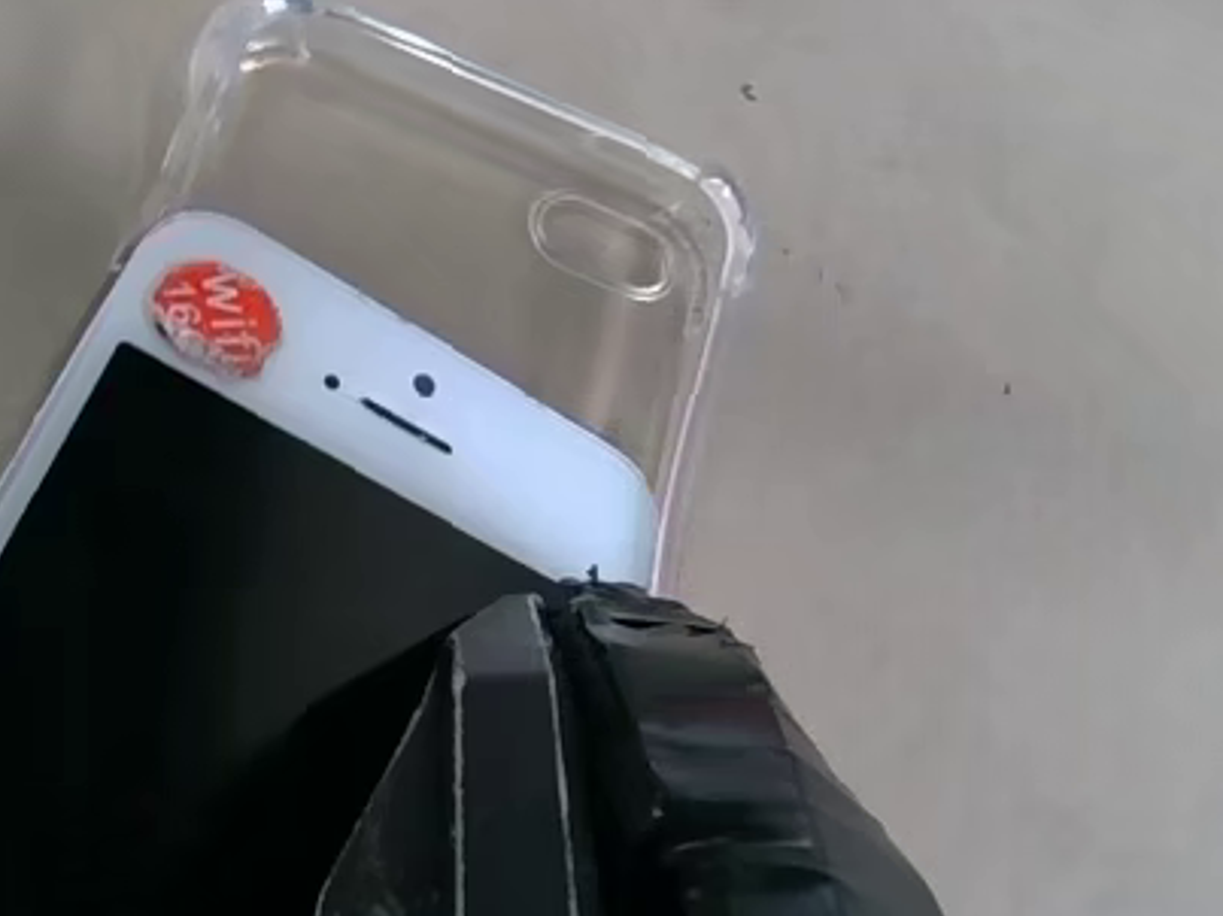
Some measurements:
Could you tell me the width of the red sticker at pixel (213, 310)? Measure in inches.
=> 0.5 inches
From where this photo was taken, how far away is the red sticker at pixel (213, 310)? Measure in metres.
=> 0.111 metres
